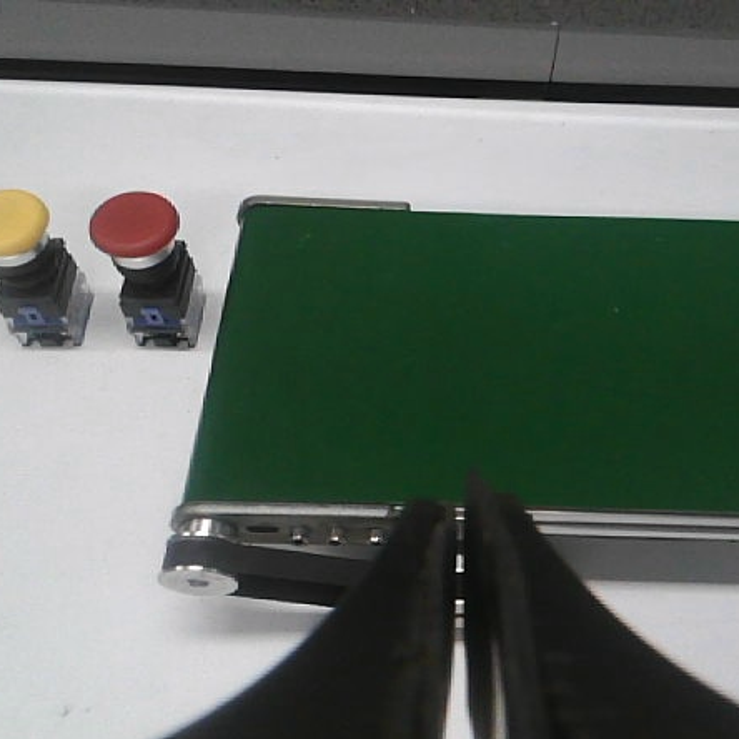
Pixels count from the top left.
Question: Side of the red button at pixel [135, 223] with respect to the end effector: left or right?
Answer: Left.

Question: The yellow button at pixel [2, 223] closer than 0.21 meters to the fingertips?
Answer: No.

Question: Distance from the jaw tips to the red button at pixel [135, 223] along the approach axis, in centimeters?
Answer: 26.8 centimeters.

